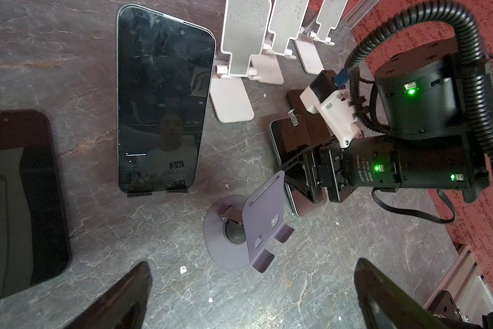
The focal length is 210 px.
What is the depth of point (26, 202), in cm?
17.8
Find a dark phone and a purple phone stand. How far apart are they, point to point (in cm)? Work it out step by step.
Dark phone: at (16, 252), depth ~ 16.6 cm
Purple phone stand: at (244, 215), depth ~ 16.5 cm
Difference across the image ~ 18.7 cm
Depth difference = 16.6 - 16.5 = 0.1 cm
Straight-line distance = sqrt(difference across the image**2 + depth difference**2) = sqrt(18.7**2 + 0.1**2) = 18.7 cm
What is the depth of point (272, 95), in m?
0.39
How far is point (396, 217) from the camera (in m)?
0.45
